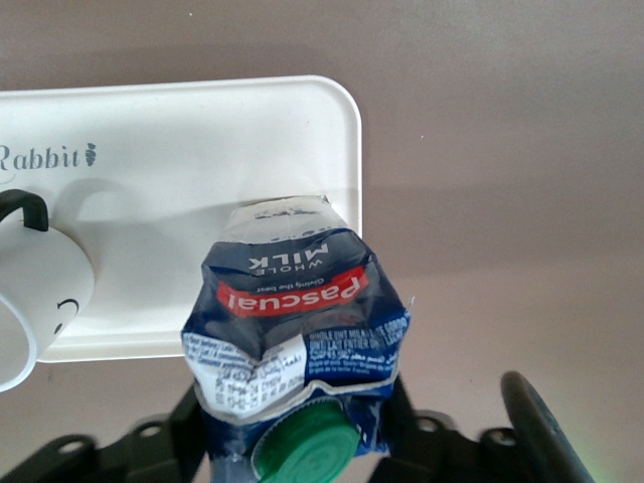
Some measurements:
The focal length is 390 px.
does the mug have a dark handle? yes, the mug's handle is dark.
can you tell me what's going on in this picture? a gripper is at a blue plastic pouch with a green cap, next to a white tray and a white mug on a plain brownish surface.
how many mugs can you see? there is one mug.
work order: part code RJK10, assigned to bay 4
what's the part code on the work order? the part code is RJK10.
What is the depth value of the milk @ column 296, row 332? about 0.122m
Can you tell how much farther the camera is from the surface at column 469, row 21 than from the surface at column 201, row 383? about 0.135m
